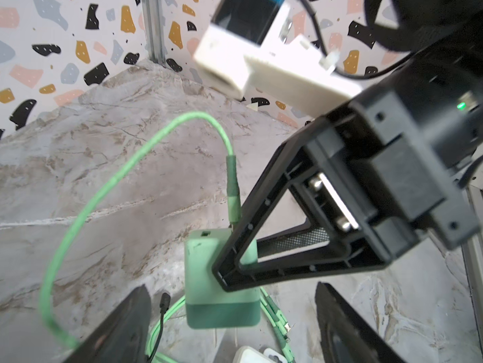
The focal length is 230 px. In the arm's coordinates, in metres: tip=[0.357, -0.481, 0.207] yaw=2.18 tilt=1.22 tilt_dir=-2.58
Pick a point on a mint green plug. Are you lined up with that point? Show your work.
Mint green plug: pixel (216, 282)
Where the gripper would land, going straight down: (225, 315)
Error right in the image ~ -0.006 m
Error up in the image ~ 0.012 m
Image right, in the arm's axes = (cos(yaw), sin(yaw)) = (cos(2.18), sin(2.18)) = (-0.572, 0.820)
Image up, in the arm's axes = (-sin(yaw), cos(yaw)) = (-0.820, -0.572)
Move = error right * image right + error up * image up = -0.006 * (-0.572, 0.820) + 0.012 * (-0.820, -0.572) = (-0.006, -0.012) m
New position = tip + move = (0.357, -0.481) + (-0.006, -0.012) = (0.351, -0.493) m
Length of the move = sqrt((-0.006)**2 + (-0.012)**2) = 0.013 m
Lined up (within 0.02 m)? 0.013 < 0.02, so yes
